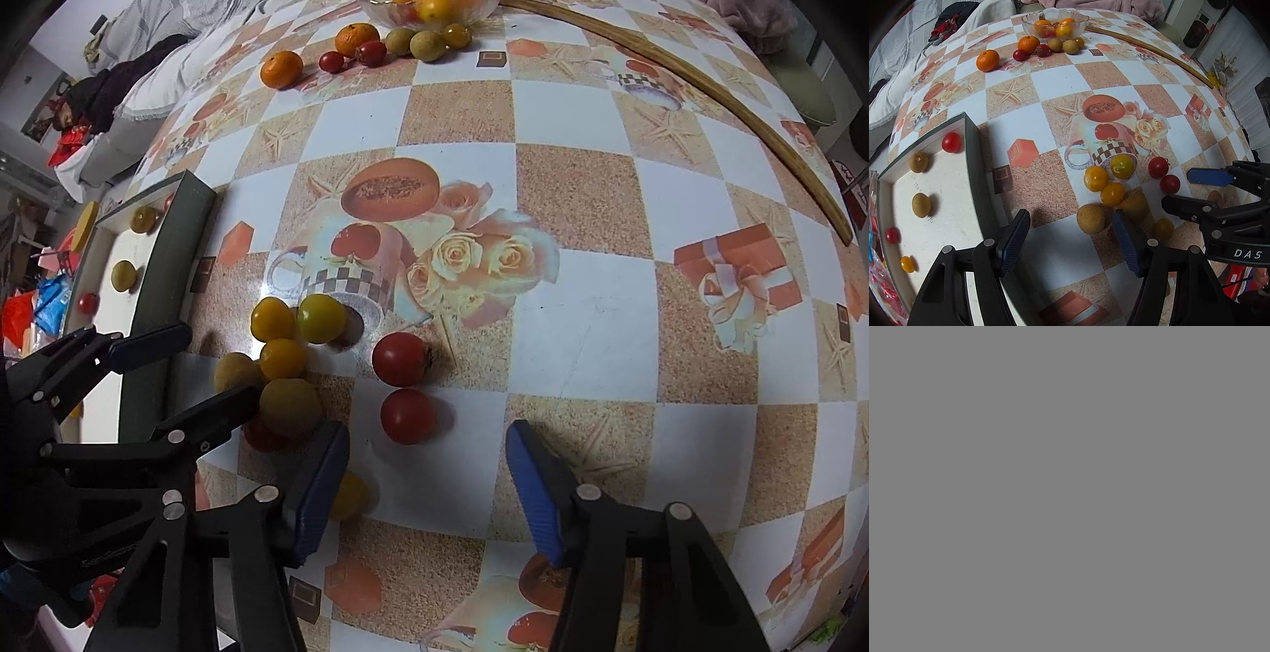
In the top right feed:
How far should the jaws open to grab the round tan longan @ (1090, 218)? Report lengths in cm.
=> 2.2 cm.
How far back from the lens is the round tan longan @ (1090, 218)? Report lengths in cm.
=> 11.3 cm.
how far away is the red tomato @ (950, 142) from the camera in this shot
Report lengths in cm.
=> 12.4 cm.
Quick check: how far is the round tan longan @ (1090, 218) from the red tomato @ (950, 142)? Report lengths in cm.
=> 15.6 cm.
